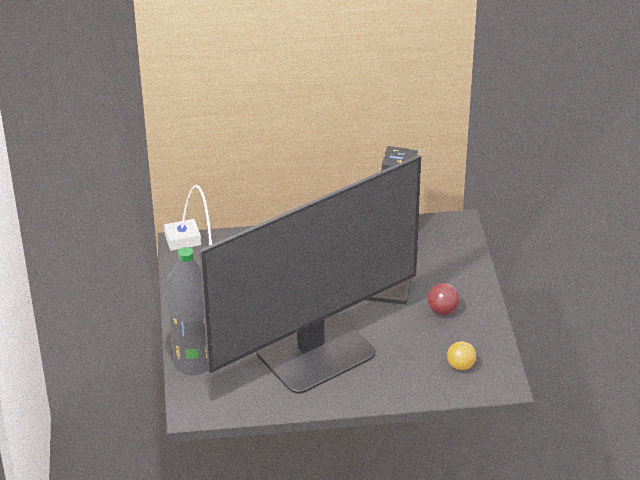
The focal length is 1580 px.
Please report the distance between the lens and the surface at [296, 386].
Around 11.0ft.
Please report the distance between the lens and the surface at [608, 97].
Around 17.2ft.
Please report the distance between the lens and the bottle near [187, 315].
Around 10.8ft.
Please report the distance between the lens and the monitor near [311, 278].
Around 10.8ft.
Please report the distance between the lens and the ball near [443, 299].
Around 11.4ft.
